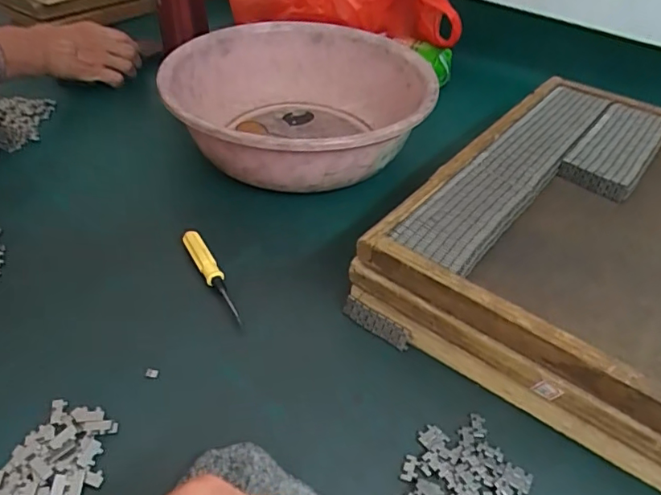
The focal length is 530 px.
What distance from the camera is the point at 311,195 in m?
0.562

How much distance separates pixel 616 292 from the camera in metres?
0.390

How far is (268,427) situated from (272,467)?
0.138 ft

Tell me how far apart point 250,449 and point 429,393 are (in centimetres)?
13.6

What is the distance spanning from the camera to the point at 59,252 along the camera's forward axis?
50.0 cm

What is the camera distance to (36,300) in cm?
45.9

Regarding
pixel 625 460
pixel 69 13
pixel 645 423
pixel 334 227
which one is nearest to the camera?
pixel 645 423

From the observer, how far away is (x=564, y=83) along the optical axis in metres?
0.620

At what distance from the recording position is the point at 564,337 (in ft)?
1.087

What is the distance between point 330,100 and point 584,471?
51.9cm

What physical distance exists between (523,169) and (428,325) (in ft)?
0.627

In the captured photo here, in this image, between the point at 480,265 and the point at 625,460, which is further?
the point at 480,265

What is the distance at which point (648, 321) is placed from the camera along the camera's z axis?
0.373 metres

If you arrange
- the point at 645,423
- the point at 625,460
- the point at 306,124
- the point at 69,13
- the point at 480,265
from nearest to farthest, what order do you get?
the point at 645,423 → the point at 625,460 → the point at 480,265 → the point at 306,124 → the point at 69,13

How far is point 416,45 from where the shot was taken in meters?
0.745

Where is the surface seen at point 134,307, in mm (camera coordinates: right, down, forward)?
(-169, 52, 453)

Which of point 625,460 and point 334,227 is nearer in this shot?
point 625,460

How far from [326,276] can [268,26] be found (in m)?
0.385

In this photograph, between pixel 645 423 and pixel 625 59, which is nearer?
pixel 645 423

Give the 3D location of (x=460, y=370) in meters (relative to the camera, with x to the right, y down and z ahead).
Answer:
(0.098, 0.093, 0.399)

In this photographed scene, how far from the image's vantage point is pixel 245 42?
2.175 ft

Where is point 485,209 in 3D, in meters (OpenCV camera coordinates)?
(0.127, -0.031, 0.431)

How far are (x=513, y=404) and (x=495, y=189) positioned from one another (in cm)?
18.0
